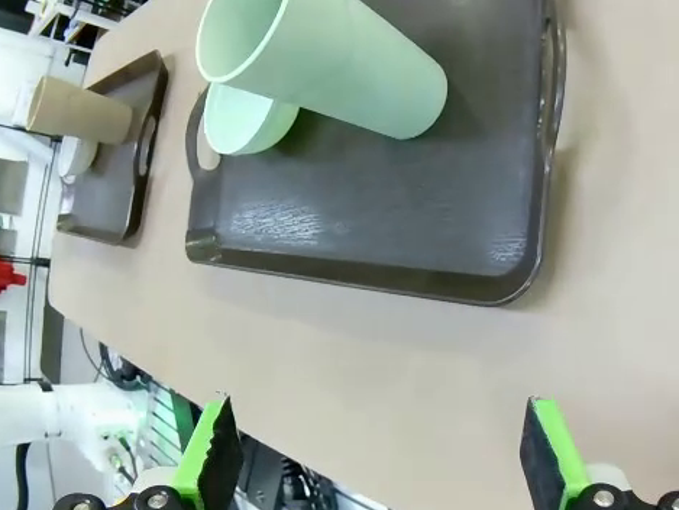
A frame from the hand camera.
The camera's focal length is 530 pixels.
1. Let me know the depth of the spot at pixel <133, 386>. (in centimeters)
93.4 centimeters.
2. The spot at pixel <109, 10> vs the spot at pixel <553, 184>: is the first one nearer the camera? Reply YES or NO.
NO.
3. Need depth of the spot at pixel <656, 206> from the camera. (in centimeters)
25.5 centimeters.
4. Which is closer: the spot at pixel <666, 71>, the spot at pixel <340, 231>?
The spot at pixel <666, 71>.
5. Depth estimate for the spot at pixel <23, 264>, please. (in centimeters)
373.3 centimeters.
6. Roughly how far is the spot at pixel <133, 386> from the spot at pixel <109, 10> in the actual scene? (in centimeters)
264.3 centimeters.
